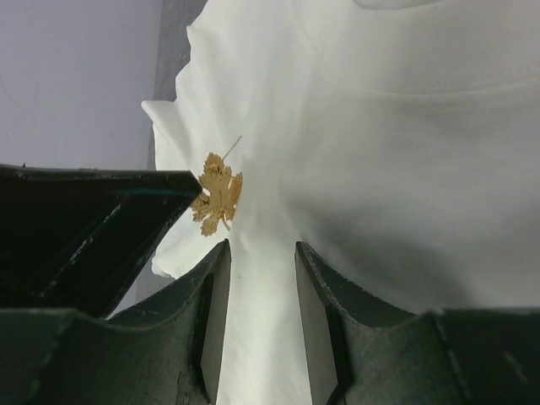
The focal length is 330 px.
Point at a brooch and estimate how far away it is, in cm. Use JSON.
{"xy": [218, 192], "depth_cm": 16.8}
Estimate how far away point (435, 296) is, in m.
0.096
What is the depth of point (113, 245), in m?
0.132
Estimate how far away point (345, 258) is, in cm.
12.7
